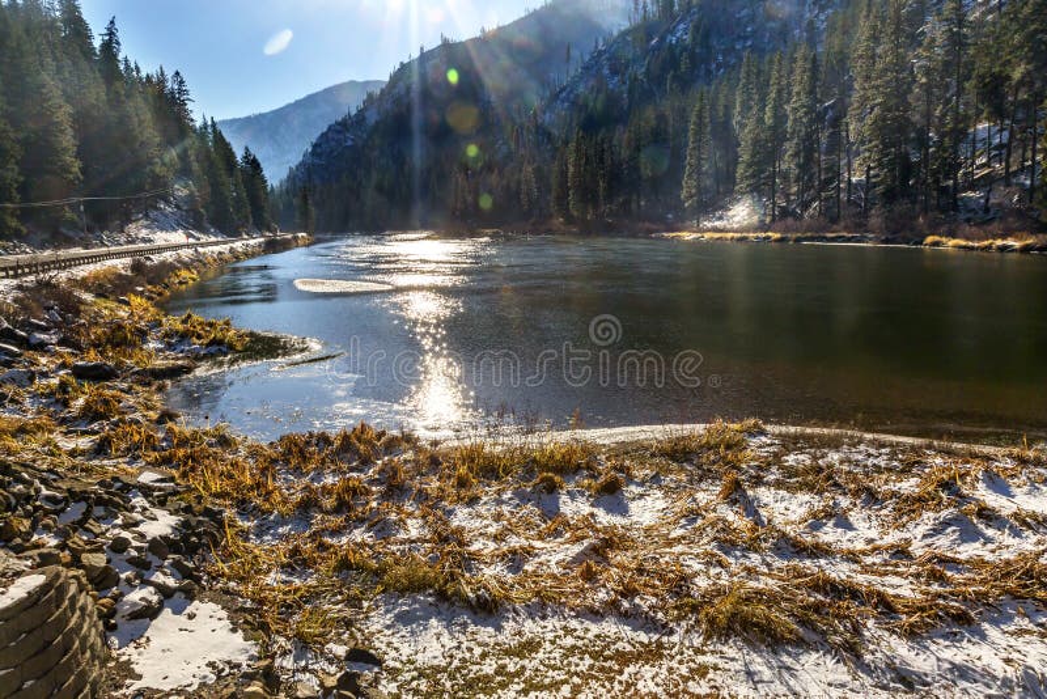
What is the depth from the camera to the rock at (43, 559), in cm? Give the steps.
Edges: (28, 558), (62, 554)
Real span across the view ~ 34.1 cm
Span in pixels = sqrt((62 - 28)**2 + (558 - 554)**2) = 34 px
Focal length ~ 520 px
Depth = focal length * real span / span in pixels = 520 * 34.1 / 34 = 521.5 cm
